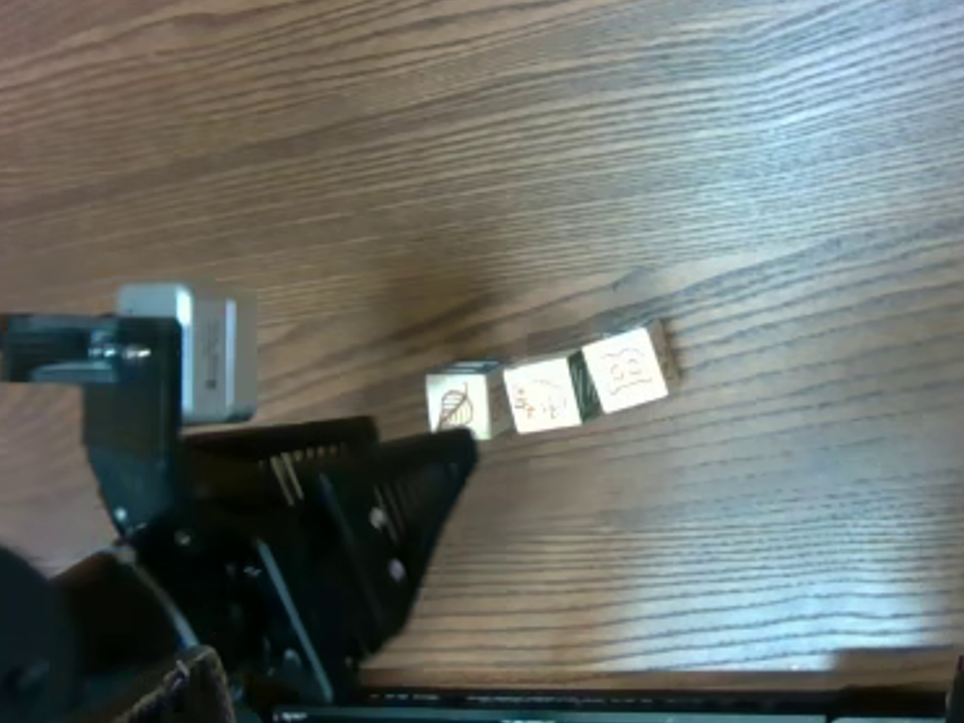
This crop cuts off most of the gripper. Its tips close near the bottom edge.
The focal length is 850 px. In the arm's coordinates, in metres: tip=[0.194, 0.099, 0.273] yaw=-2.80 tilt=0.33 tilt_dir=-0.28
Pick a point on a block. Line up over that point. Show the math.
Block: pixel (627, 360)
Spot straight below the gripper: (767, 318)
Gap right in the image ≈ -0.055 m
Gap up in the image ≈ -0.015 m
Image right, in the arm's axes = (cos(yaw), sin(yaw)) = (cos(-2.80), sin(-2.80)) = (-0.942, -0.335)
Image up, in the arm's axes = (-sin(yaw), cos(yaw)) = (0.335, -0.942)
Move = gap right * image right + gap up * image up = -0.055 * (-0.942, -0.335) + (-0.015) * (0.335, -0.942) = (0.047, 0.033) m
Target = tip + move = (0.194, 0.099) + (0.047, 0.033) = (0.241, 0.132) m
Length of the move = sqrt(0.047^2 + 0.033^2) = 0.057 m
Already lined up (within 0.02 m)? 0.057 >= 0.02, so no
